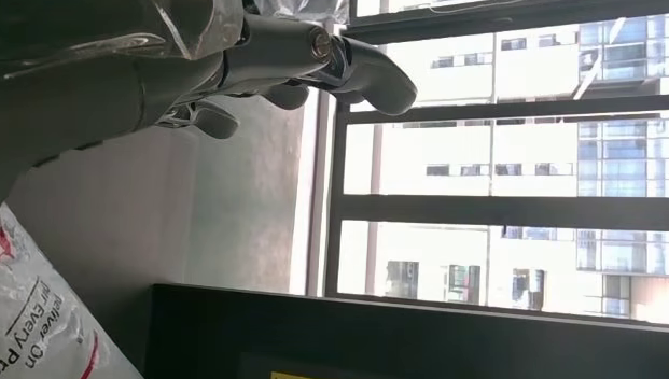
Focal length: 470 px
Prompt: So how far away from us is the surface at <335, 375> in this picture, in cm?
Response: 29.6

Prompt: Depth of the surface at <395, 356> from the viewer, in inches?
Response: 11.2

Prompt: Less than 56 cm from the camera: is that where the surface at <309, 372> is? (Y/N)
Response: Y

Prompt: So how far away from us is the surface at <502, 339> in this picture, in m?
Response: 0.269

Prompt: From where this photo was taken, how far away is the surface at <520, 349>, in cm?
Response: 26.6

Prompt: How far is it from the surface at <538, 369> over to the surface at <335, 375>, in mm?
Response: 118

